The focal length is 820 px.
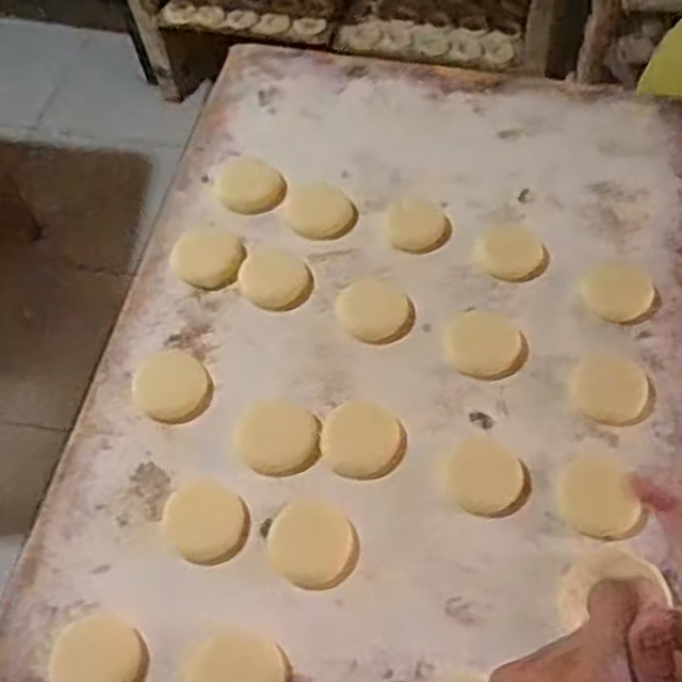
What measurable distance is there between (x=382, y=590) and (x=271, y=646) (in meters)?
0.08

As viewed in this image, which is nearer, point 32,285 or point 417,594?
point 417,594

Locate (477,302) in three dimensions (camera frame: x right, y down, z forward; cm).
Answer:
(10.5, -2.9, 62.4)

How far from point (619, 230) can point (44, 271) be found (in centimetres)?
158.2

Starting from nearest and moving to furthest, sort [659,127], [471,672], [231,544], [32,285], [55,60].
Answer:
[471,672] → [231,544] → [659,127] → [32,285] → [55,60]

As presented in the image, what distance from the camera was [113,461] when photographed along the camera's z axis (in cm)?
57.5

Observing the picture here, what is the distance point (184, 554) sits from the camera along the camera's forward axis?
0.54 meters

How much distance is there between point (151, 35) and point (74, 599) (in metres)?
1.84

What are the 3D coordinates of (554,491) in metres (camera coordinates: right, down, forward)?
(0.145, 0.102, 0.541)

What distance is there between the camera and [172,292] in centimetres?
64.9

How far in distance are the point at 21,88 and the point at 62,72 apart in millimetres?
133

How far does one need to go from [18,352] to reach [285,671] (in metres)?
1.54

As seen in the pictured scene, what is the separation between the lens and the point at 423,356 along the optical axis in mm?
601

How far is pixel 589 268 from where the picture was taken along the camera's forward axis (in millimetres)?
634

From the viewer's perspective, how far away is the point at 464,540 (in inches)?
20.73

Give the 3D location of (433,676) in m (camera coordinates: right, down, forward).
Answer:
(0.056, 0.204, 0.481)

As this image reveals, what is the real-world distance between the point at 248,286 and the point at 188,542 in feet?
0.68

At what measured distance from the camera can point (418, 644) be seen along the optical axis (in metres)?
0.49

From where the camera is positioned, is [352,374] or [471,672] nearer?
[471,672]

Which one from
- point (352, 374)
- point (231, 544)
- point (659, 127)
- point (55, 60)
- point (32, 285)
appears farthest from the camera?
point (55, 60)

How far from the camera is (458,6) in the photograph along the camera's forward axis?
6.087 feet

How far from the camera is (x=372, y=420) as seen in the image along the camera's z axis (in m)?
0.58
